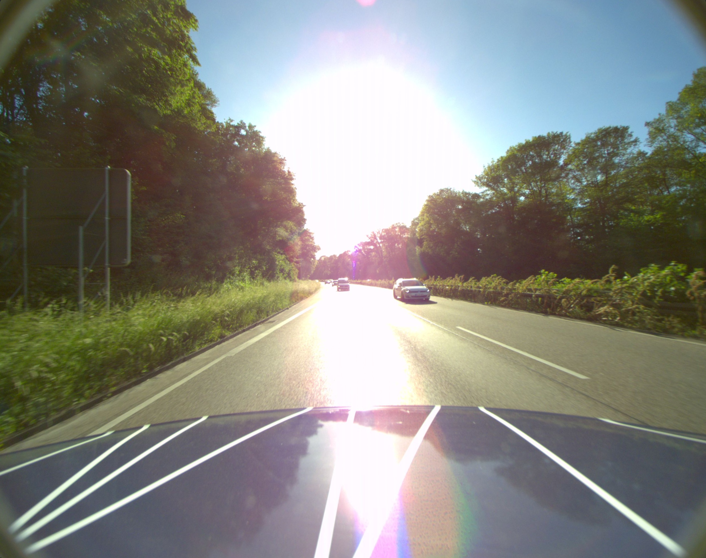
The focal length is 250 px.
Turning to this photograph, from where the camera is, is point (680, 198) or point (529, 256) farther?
point (529, 256)

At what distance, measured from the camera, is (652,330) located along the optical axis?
6334 millimetres

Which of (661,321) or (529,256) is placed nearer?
(661,321)

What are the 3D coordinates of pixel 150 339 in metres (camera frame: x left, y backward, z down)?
(4.34, -5.27, 1.22)

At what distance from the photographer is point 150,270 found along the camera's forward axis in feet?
31.2

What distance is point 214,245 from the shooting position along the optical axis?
49.2 feet

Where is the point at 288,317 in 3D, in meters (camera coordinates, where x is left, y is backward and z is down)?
(3.06, -11.44, 1.66)

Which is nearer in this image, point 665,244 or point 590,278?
point 665,244

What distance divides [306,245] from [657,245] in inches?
2517

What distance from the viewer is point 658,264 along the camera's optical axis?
81.9 ft

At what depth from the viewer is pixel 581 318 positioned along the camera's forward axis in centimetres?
832

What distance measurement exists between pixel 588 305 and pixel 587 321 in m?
0.68

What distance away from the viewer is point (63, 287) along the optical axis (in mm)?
5637

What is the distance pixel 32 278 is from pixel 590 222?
60.1 meters

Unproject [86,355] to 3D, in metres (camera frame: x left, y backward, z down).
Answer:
(3.74, -3.46, 1.03)

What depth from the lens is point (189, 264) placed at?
1247cm

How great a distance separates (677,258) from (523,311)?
28011mm

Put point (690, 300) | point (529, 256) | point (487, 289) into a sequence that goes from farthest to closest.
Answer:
point (529, 256) → point (487, 289) → point (690, 300)

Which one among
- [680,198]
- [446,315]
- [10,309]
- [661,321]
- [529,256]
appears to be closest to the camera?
[10,309]

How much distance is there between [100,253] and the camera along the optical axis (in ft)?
17.1

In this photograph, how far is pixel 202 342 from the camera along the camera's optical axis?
6.13m

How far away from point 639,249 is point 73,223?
41806 mm

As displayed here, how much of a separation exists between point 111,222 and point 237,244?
47.9 ft
